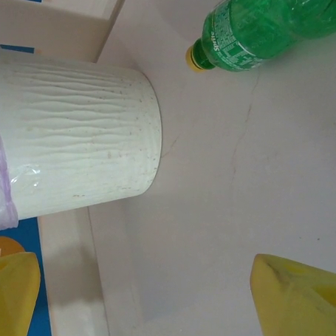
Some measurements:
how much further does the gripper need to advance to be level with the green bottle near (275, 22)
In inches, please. Looks like 5.6 in.
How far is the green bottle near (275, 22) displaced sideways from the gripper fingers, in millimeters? Estimate: 86 mm right.
